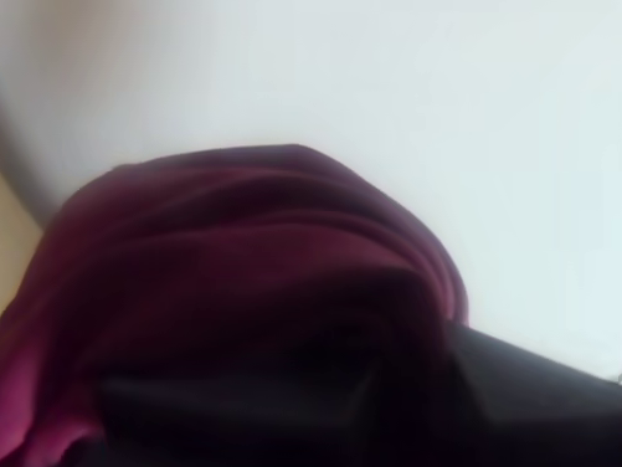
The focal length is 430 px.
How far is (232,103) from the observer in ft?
1.420

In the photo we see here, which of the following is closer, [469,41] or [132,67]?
[469,41]

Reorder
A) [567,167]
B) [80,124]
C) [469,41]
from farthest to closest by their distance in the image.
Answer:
[80,124], [567,167], [469,41]

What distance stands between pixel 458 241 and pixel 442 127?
0.138 m

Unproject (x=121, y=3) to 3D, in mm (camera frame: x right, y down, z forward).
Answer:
(-229, -245, 394)

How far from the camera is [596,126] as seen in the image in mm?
392

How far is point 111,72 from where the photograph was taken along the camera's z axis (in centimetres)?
43.0

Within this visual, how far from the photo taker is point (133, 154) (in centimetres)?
47.2

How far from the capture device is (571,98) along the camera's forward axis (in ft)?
1.258

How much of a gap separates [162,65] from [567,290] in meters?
0.572

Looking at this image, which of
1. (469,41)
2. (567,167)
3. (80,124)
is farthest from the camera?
(80,124)

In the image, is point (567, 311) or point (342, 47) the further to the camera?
point (567, 311)

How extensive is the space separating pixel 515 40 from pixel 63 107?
529mm

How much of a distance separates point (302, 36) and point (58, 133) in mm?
334

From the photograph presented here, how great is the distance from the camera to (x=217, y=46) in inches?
16.04

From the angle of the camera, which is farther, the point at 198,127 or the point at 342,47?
the point at 198,127

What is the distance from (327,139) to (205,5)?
7.73 inches

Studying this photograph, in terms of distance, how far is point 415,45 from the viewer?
0.384 metres

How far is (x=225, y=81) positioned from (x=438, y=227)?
0.287 meters

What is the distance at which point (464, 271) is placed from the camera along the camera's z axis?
1.609ft

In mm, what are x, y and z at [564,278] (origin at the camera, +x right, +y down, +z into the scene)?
(325, 63, 483)

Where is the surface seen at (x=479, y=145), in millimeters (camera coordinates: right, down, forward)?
(177, -94, 421)

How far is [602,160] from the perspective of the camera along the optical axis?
16.08 inches
